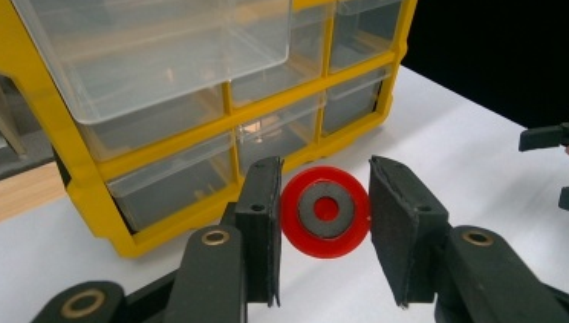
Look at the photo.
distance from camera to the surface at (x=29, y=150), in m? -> 1.377 meters
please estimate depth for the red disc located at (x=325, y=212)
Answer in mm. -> 91 millimeters
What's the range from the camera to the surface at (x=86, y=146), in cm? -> 23.8 centimeters
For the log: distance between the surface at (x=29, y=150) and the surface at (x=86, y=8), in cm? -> 158.9 centimeters
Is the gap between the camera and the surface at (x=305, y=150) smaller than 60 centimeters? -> yes
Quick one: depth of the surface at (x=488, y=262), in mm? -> 60 millimeters
